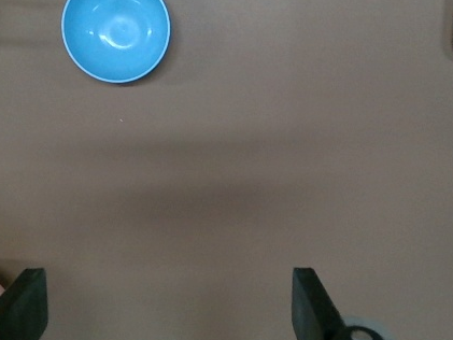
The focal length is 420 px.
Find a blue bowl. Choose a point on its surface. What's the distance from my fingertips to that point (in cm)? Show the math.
Where the fingertips would meet: pixel (171, 277), depth ≈ 16.4 cm
Blue bowl: pixel (115, 20), depth ≈ 54.6 cm
Forward = object depth − fingertip depth = 54.6 − 16.4 = 38.2 cm
Right of the fingertips ≈ -9.7 cm
Down from the fingertips ≈ -19.2 cm
Distance = √(forward² + right² + down²) = √(38.2² + (-9.7)² + (-19.2)²) = 43.8 cm
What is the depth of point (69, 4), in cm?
50.6
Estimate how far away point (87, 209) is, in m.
0.606
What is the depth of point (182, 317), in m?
0.634
